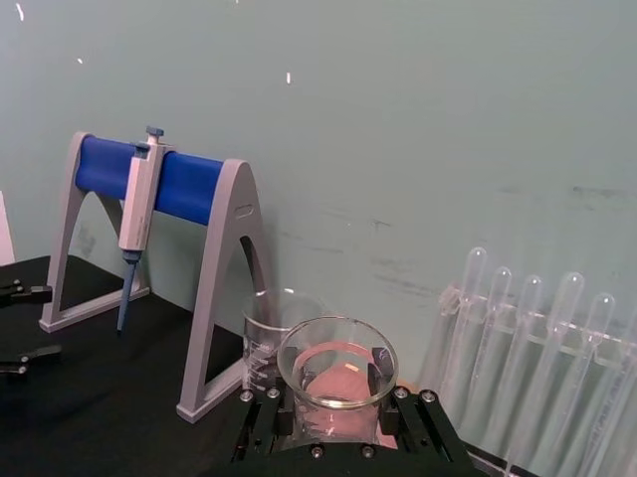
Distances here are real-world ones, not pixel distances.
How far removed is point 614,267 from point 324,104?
30.6 cm

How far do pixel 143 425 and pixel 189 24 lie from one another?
48.1 cm

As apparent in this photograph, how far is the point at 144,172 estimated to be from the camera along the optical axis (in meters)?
0.42

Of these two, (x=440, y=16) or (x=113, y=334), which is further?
(x=113, y=334)

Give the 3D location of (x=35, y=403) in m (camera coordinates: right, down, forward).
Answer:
(-0.304, 0.180, 0.421)

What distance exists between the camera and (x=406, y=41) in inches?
14.20

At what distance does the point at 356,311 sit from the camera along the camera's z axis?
462mm

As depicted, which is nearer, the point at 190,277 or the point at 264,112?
the point at 264,112

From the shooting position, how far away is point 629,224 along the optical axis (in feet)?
0.99

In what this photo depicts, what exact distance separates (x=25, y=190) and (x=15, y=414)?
2.138ft

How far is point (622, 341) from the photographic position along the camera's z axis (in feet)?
0.99

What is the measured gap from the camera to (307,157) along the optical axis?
0.45 m

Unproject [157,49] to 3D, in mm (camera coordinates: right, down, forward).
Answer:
(-220, -264, 540)

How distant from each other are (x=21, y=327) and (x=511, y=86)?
2.207 feet

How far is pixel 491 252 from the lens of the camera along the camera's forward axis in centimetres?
36.3

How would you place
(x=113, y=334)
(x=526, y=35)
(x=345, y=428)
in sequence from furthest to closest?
(x=113, y=334), (x=526, y=35), (x=345, y=428)

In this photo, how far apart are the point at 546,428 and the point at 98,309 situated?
0.60 m

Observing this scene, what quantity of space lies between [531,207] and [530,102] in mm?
87

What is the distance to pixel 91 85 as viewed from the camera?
64.5 cm

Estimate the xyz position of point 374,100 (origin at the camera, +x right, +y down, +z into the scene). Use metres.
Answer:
(0.059, -0.138, 0.390)

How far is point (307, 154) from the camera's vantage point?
0.45m

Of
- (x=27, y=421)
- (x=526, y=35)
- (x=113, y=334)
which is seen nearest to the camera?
(x=526, y=35)

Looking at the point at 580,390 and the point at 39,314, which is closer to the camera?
the point at 580,390
